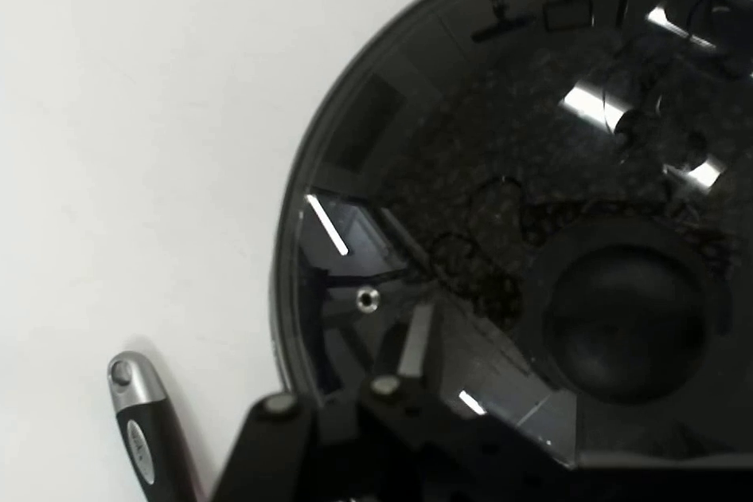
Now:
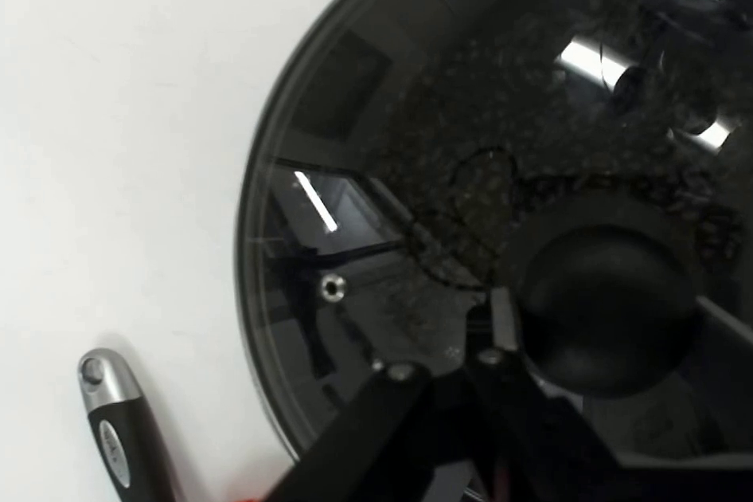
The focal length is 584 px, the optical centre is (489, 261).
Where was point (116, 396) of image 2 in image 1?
[143, 397]
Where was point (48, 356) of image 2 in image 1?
[79, 357]
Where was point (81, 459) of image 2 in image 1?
[108, 455]
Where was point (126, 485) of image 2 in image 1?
[150, 482]
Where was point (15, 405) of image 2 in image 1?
[47, 403]
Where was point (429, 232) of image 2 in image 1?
[444, 251]
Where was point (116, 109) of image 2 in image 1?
[148, 126]
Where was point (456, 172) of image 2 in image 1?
[469, 195]
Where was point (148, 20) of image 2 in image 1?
[180, 42]
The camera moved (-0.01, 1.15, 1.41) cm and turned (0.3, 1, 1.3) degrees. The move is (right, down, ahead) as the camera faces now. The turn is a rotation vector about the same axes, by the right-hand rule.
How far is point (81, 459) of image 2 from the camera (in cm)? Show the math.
Same point in image 1: (108, 455)
Lens distortion: small
With the camera's turn undone = (108, 455) rotated by (-0.3, -1, -1.3) degrees = (97, 470)
Shift in x = 97 - 81 = 16 px
Pixels from centre = 97 - 489 = -392 px
Depth = (focal length * move right - pixels from centre * move ahead) / shift = (584 * (-0.01) - (-392) * 1.41) / 16 = (-5.84 - (-552.72)) / 16 = 546.88 / 16 = 34.2 cm
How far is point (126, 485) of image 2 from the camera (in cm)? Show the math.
Same point in image 1: (150, 482)
Lens distortion: small
With the camera's turn undone = (150, 482) rotated by (-0.3, -1, -1.3) degrees = (141, 496)
Shift in x = 141 - 126 = 15 px
Pixels from centre = 141 - 489 = -348 px
Depth = (focal length * move right - pixels from centre * move ahead) / shift = (584 * (-0.01) - (-348) * 1.41) / 15 = (-5.84 - (-490.68)) / 15 = 484.84 / 15 = 32.3 cm
